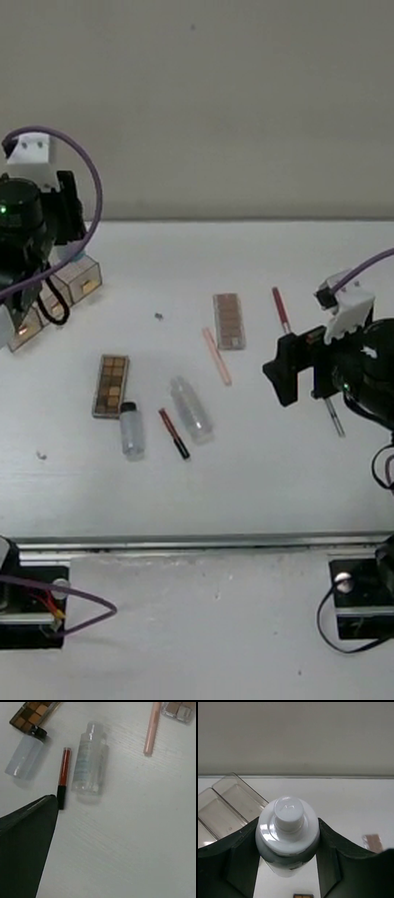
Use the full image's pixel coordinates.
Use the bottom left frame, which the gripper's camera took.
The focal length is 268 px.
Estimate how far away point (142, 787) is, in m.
0.419
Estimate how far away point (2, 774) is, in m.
0.455
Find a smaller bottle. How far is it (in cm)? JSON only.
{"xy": [26, 753], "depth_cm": 43.2}
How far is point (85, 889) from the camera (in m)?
0.383
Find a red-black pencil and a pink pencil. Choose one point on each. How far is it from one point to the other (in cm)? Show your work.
Red-black pencil: at (63, 777), depth ≈ 43.0 cm
Pink pencil: at (153, 719), depth ≈ 44.4 cm
Gap in the image plane ≈ 17.4 cm
Depth gap = 44.4 − 43.0 = 1.4 cm
Total distance = √(gap in the image plane² + depth gap²) = √(17.4² + 1.4²) = 17.5 cm
